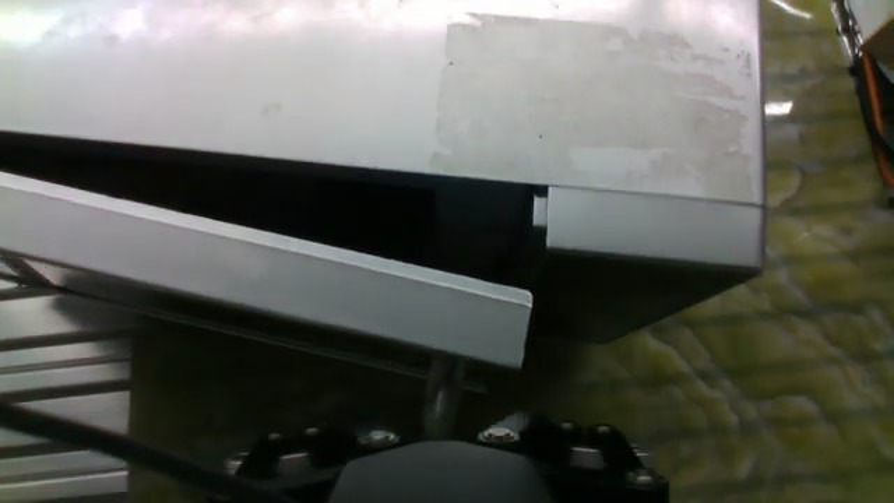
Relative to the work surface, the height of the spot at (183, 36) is 27.1 centimetres.
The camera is 48.6 centimetres above the work surface.
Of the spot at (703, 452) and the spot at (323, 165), the spot at (323, 165) is higher.
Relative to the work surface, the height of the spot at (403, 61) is 27.0 centimetres.
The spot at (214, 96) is 27.0 centimetres above the work surface.
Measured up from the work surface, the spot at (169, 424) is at 0.0 centimetres.
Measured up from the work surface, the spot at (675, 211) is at 26.8 centimetres.
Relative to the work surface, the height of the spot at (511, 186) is 26.6 centimetres.
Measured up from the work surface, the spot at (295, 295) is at 28.9 centimetres.
